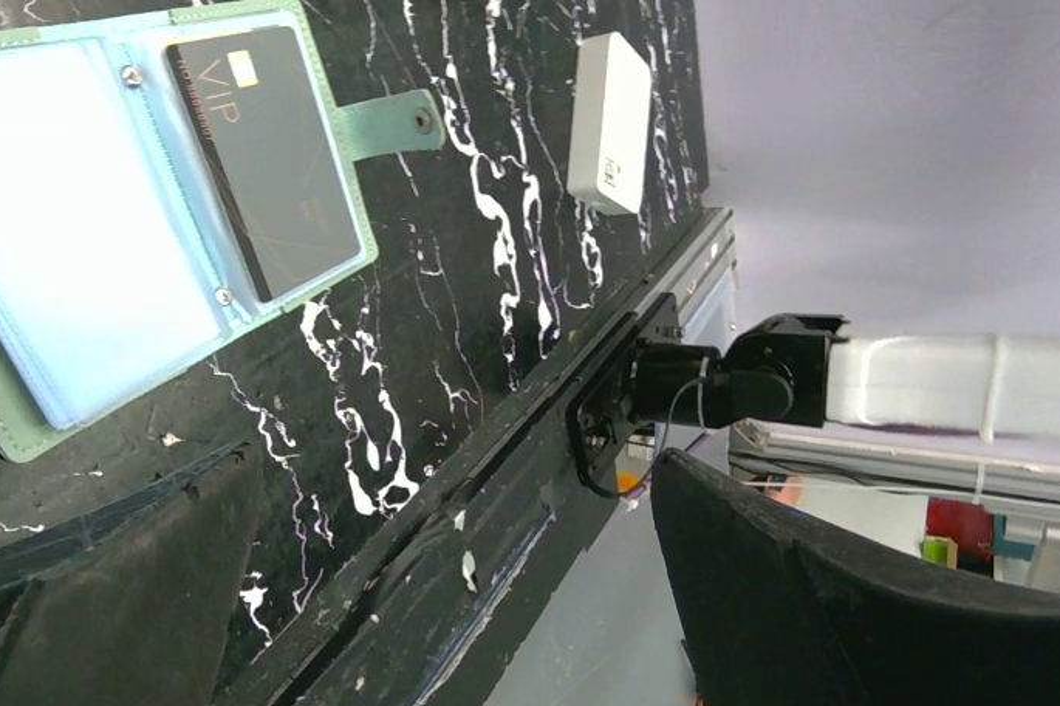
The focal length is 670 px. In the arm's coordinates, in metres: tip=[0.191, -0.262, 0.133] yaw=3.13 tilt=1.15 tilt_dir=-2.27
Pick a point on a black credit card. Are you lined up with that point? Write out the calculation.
Black credit card: pixel (242, 70)
Going straight down, the gripper lands at: (157, 411)
Error right in the picture: about 0.028 m
Error up in the picture: about 0.113 m
Picture right, in the arm's axes = (cos(yaw), sin(yaw)) = (cos(3.13), sin(3.13)) = (-1.000, 0.012)
Picture up, in the arm's axes = (-sin(yaw), cos(yaw)) = (-0.012, -1.000)
Move = error right * picture right + error up * picture up = 0.028 * (-1.000, 0.012) + 0.113 * (-0.012, -1.000) = (-0.029, -0.113) m
Goal = tip + move = (0.191, -0.262) + (-0.029, -0.113) = (0.162, -0.375) m
Length of the move = sqrt((-0.029)^2 + (-0.113)^2) = 0.117 m
Lined up (within 0.02 m)? 0.117 >= 0.02, so no
